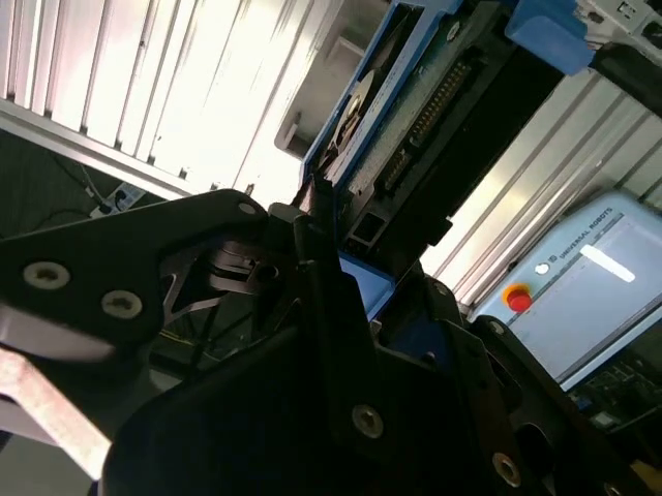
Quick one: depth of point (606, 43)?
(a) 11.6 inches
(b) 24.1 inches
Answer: a
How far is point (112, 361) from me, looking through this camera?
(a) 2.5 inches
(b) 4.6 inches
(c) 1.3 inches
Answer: a
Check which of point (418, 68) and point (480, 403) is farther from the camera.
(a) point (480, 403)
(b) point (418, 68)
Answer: b
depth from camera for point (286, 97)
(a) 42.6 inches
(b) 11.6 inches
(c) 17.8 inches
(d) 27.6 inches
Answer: c
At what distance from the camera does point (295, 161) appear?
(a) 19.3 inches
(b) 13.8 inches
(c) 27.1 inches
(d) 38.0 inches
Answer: a
